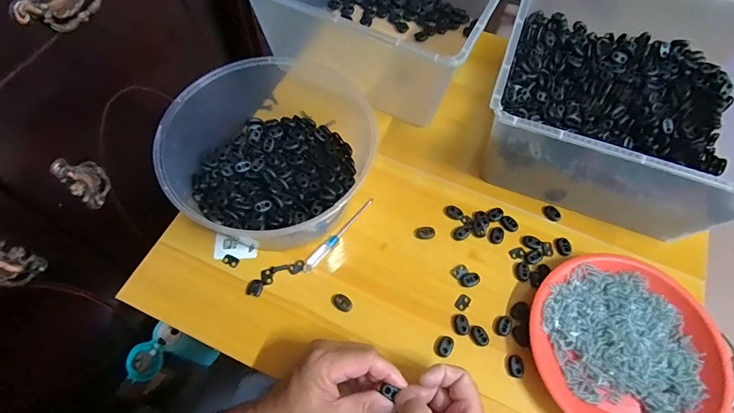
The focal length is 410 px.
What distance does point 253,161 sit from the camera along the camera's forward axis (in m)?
0.508

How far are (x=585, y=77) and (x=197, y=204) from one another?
52.9cm

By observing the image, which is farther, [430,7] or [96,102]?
[430,7]

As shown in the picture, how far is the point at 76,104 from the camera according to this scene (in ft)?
1.419

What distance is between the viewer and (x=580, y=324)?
0.436 metres

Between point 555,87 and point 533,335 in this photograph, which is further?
point 555,87

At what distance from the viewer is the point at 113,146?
505 millimetres

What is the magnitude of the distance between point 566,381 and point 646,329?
10.4 cm

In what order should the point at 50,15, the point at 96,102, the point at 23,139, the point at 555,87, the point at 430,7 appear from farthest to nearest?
the point at 430,7
the point at 555,87
the point at 96,102
the point at 23,139
the point at 50,15

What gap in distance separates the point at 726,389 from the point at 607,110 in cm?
33.5

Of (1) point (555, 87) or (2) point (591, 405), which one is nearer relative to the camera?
(2) point (591, 405)

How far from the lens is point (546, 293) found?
444 mm

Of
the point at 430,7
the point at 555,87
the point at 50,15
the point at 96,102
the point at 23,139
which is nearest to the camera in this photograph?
the point at 50,15

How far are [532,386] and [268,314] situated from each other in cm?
28.4

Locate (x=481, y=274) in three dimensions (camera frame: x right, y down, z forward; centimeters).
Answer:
(13.1, 7.8, 47.4)

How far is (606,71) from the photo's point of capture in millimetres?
561

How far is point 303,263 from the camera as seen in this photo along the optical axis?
471 millimetres

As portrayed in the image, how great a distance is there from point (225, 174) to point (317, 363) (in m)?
0.259

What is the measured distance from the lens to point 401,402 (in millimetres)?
353

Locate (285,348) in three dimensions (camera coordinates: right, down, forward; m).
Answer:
(-0.086, 0.150, 0.436)

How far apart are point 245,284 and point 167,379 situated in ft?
1.583

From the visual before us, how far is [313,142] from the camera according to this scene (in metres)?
0.538

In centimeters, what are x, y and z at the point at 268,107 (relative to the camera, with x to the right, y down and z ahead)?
(-14.0, -14.1, 58.5)
